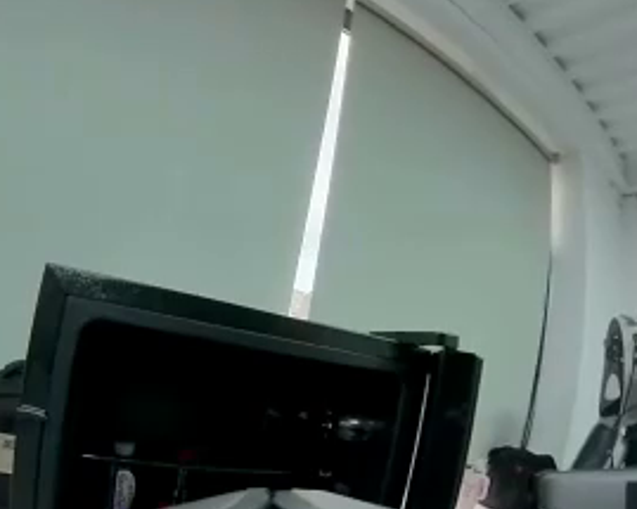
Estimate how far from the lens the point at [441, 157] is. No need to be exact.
~171 cm.
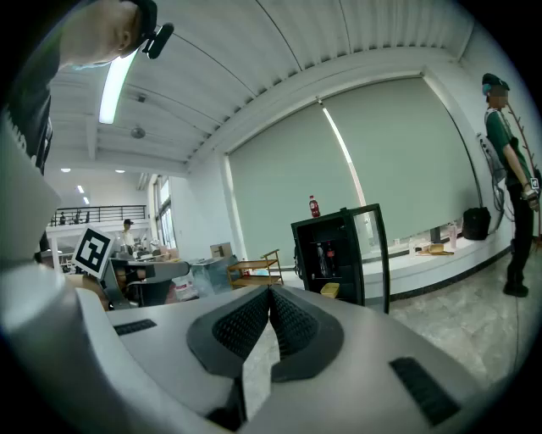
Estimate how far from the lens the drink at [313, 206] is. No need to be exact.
~87 cm.
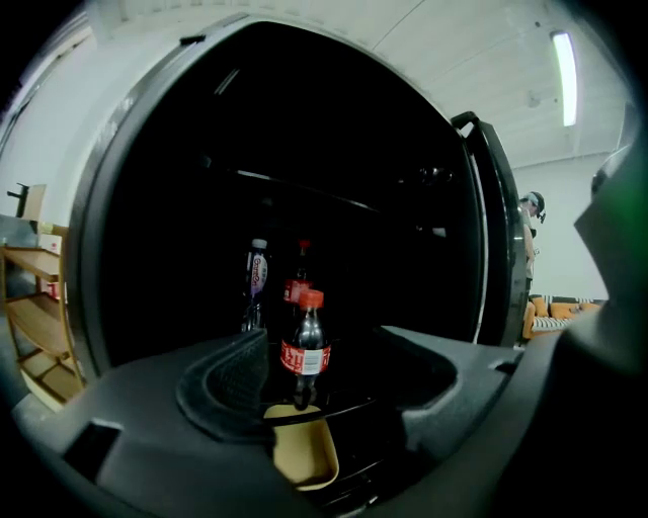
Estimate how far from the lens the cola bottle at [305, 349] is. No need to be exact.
~16 cm.
